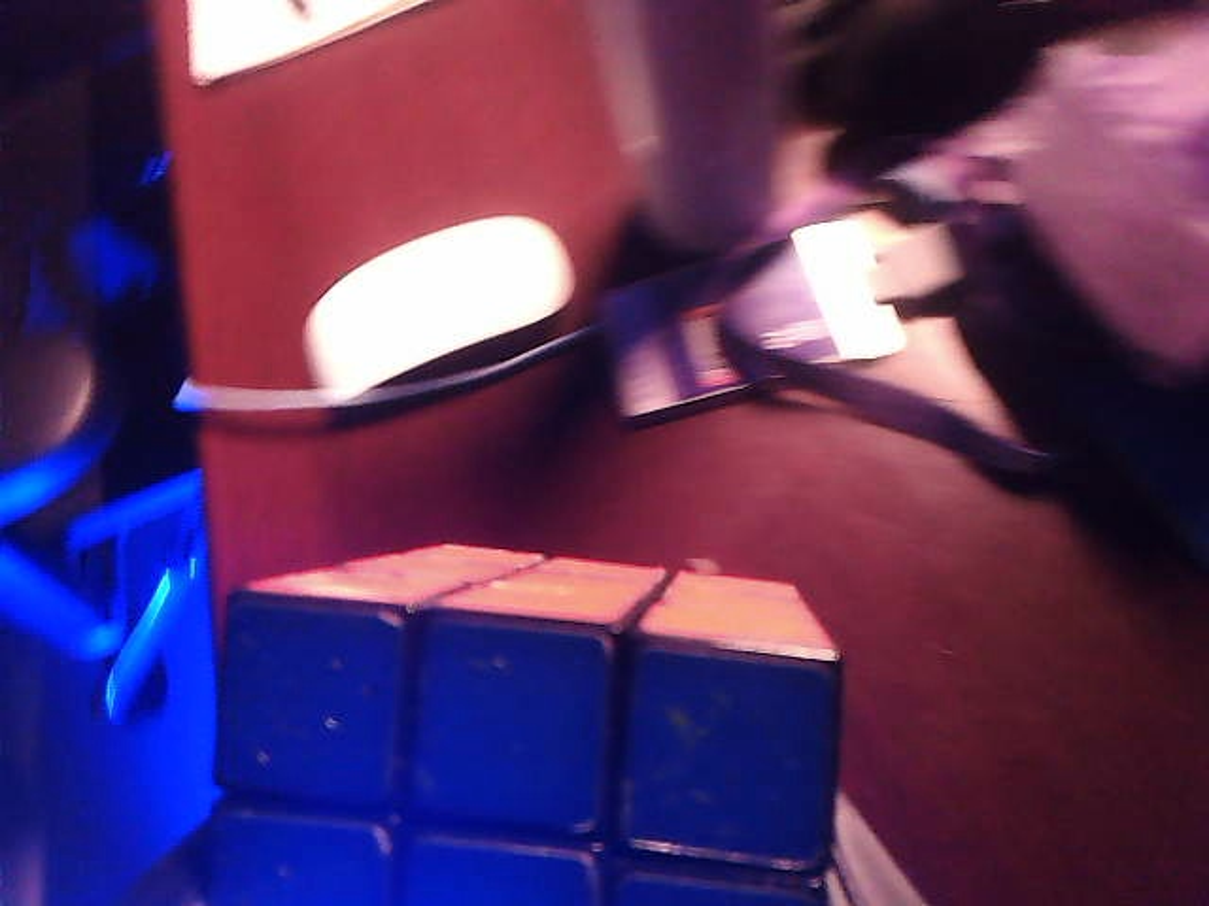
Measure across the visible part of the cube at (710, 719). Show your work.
True span: about 1.8 cm
Edges: (629, 712), (838, 730)
Span in pixels = sqrt((838 - 629)^2 + (730 - 712)^2) = 210 px
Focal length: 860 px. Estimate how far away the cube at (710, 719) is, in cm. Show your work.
Distance = focal length * true span / span in pixels = 860 * 1.8 / 210 = 7.4 cm
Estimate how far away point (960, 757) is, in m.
0.269
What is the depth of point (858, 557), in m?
0.299
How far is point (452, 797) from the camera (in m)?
0.076
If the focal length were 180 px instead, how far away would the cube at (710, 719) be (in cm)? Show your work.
Distance = focal length * true span / span in pixels = 180 * 1.8 / 210 = 1.5 cm
